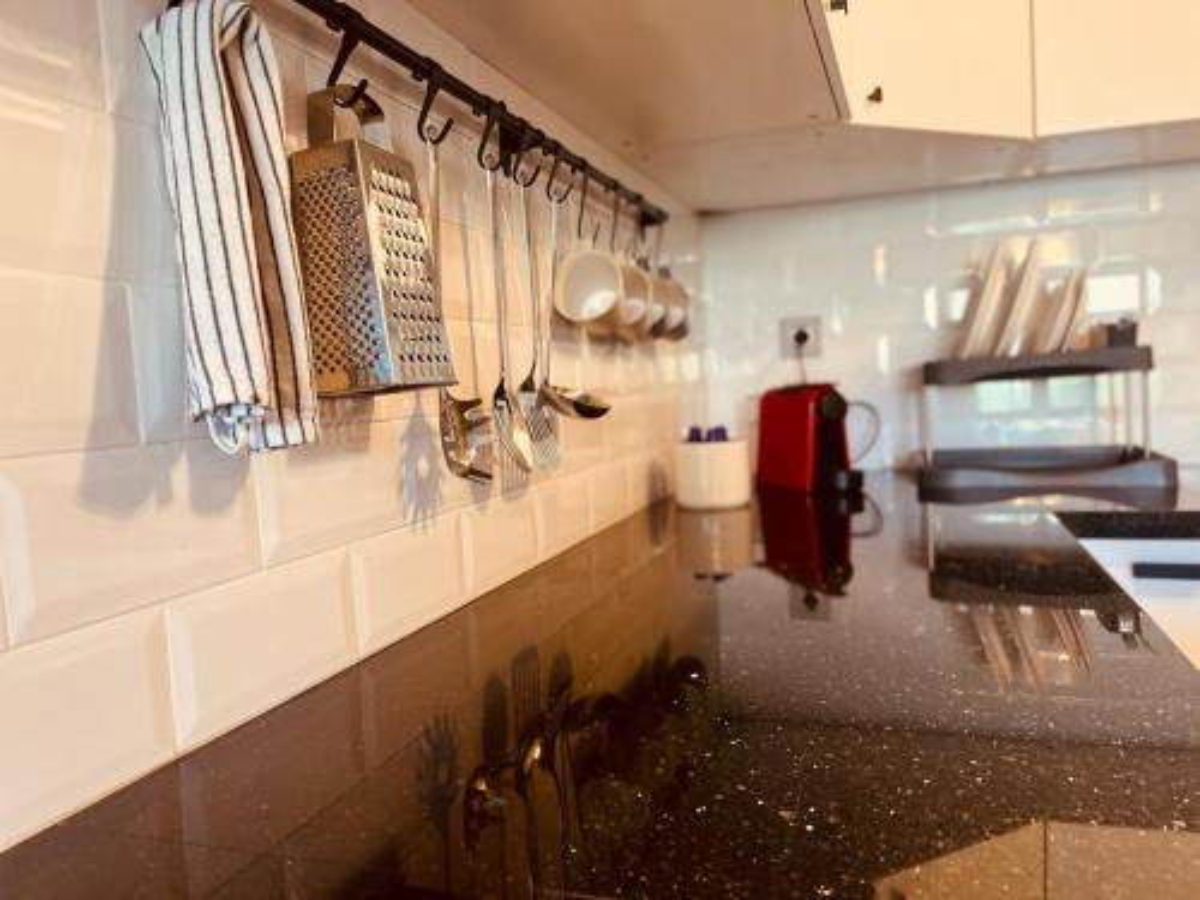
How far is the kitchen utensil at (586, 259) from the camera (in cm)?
115.5
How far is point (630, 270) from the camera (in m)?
1.276
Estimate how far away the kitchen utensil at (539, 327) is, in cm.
101.2
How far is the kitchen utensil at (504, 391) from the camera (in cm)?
92.7
